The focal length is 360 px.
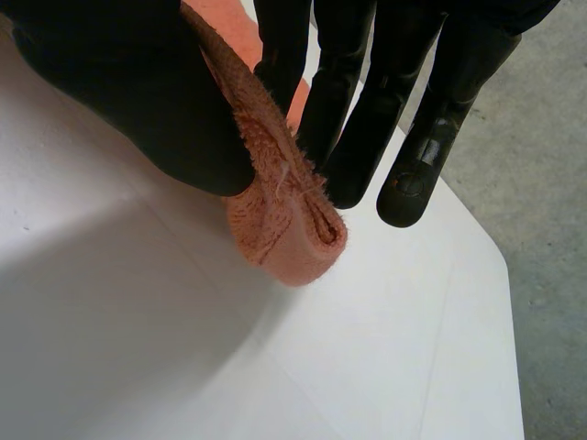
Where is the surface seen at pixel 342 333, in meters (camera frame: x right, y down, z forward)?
(0.035, 0.077, 0.239)

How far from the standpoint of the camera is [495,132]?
0.58m

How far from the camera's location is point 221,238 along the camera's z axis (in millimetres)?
214

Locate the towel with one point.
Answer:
(284,229)

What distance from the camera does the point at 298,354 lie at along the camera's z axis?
8.12 inches

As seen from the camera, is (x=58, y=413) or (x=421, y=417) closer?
(x=58, y=413)

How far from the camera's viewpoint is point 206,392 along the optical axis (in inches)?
6.35

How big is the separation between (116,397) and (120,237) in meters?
0.07

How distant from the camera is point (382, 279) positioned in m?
0.31

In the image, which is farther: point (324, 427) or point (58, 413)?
point (324, 427)

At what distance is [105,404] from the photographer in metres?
0.13

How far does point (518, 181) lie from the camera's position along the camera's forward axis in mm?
594

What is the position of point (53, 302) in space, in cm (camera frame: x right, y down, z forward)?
(-9.3, 3.3, 14.1)

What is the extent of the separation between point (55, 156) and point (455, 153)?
0.61m

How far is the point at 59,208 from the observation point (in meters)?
0.16

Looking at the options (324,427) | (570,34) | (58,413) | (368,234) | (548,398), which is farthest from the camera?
(548,398)

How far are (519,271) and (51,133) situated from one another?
0.72 m

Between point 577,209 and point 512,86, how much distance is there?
8.78 inches
